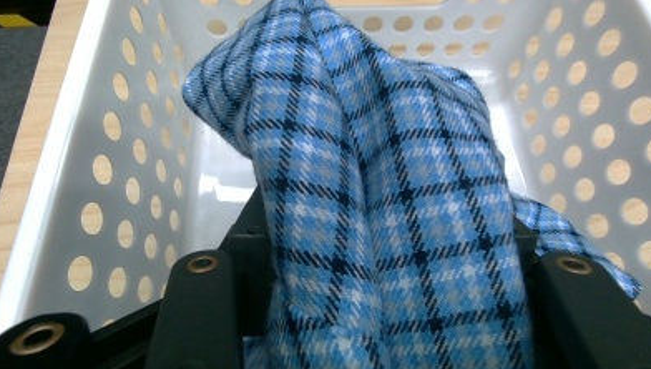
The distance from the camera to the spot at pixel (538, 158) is 15.7 centimeters.
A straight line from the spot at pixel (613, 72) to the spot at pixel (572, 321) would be 10.6 centimeters long.
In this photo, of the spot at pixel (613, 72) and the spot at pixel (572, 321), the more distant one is the spot at pixel (613, 72).
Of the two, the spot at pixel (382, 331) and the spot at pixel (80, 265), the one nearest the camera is the spot at pixel (382, 331).
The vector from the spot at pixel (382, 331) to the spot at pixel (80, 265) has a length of 7.6 centimeters.
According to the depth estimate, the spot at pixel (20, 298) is 7.3 centimeters from the camera.
